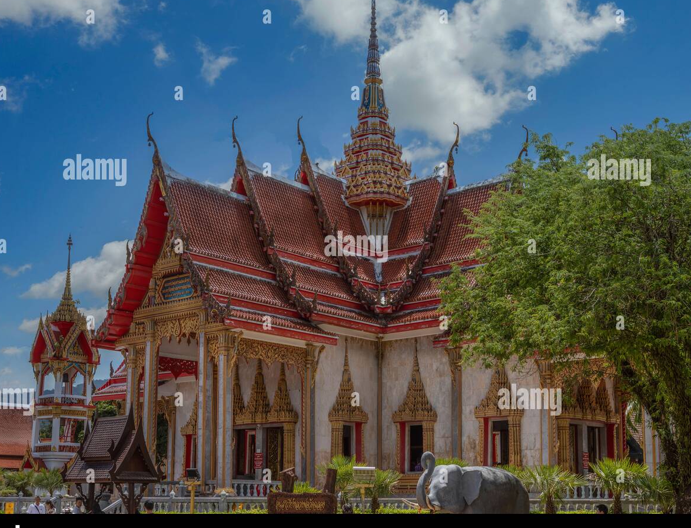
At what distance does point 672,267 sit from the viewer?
1507 cm

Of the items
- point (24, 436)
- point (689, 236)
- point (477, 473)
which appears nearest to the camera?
point (477, 473)

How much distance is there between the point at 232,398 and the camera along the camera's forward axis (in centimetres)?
2308

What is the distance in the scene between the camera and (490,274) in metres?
19.8

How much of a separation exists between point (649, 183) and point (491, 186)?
14.0m

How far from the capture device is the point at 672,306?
1480 cm

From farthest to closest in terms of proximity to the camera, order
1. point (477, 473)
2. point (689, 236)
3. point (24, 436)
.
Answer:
point (24, 436)
point (689, 236)
point (477, 473)

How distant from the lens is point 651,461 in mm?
21720

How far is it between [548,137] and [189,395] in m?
14.7

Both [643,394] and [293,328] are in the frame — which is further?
[293,328]

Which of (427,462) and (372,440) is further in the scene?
(372,440)

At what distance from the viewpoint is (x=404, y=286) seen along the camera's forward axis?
28.1 meters

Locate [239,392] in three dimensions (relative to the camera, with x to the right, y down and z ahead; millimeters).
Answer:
(-3019, 3647, 26952)

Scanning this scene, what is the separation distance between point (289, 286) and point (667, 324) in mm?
12797

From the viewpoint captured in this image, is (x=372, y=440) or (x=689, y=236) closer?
(x=689, y=236)

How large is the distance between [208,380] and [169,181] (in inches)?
221

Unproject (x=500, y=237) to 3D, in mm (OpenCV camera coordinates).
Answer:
(3233, -554, 19816)

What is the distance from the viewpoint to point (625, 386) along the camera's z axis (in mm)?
18105

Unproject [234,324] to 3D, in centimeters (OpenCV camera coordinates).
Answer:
(-264, 143, 2263)

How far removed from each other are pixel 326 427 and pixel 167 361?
5534 mm

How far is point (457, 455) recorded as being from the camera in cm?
2520

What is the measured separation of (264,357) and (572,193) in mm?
9980

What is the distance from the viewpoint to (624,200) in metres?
15.9
